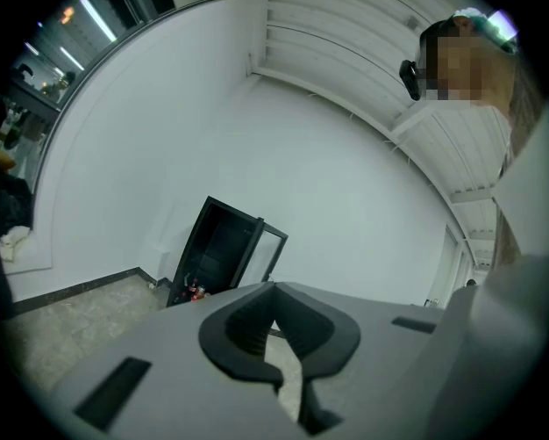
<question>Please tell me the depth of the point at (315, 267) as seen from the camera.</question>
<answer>I'd say 46.9 in.</answer>
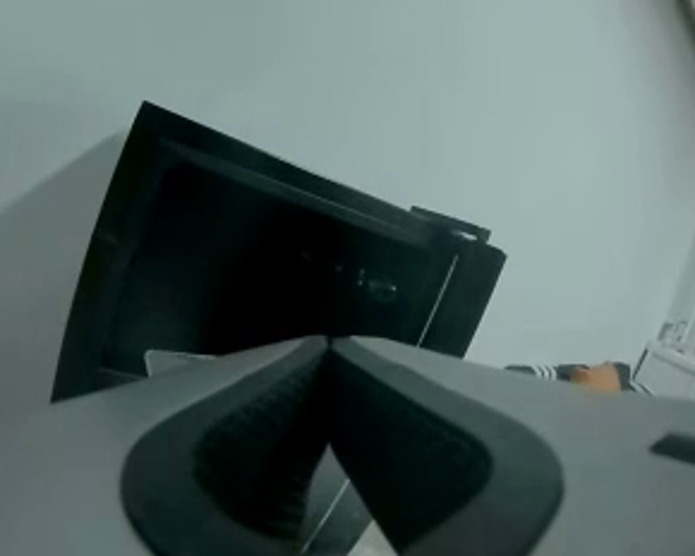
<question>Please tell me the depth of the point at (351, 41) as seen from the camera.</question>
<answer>I'd say 25.1 in.</answer>
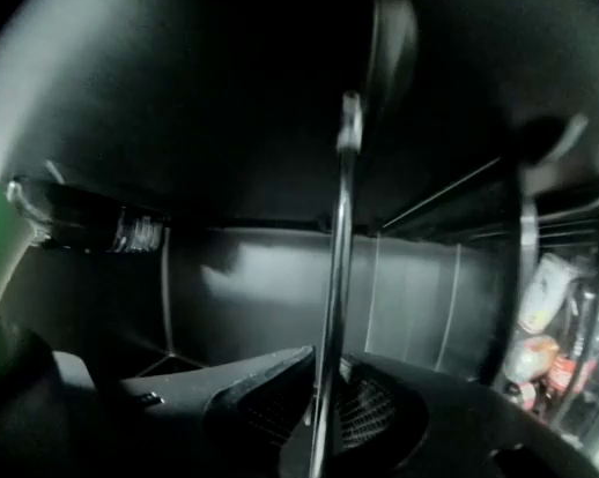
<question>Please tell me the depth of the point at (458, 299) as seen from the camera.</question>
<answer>I'd say 8.3 in.</answer>
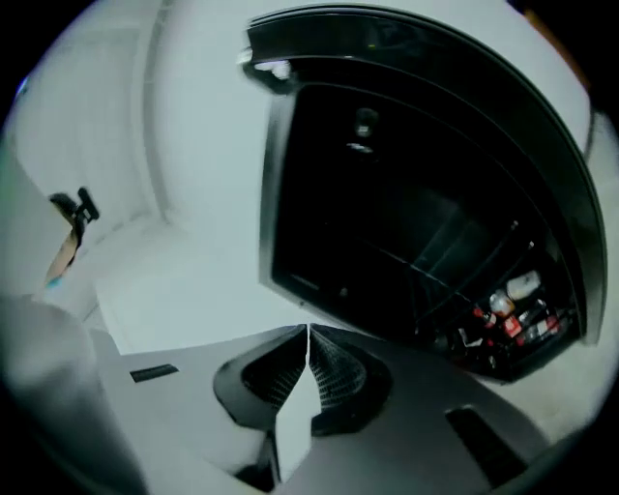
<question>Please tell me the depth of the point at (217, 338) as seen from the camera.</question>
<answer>I'd say 26.3 in.</answer>
